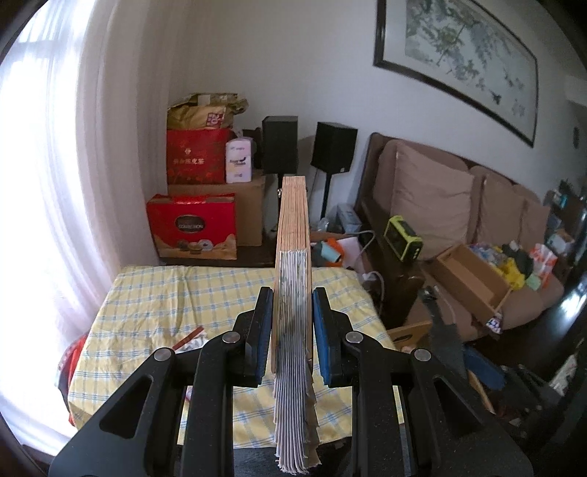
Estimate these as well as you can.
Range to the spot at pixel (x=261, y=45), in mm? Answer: 778 mm from the camera.
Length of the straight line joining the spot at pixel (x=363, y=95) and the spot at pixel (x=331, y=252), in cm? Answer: It's about 81.4 cm.
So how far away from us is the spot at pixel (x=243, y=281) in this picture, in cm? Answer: It's about 49.5 cm away.
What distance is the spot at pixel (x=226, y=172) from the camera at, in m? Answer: I'd say 0.791 m.
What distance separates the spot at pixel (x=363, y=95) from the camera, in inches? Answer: Approximately 37.6 in.
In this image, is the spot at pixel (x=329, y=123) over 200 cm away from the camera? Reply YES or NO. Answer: NO
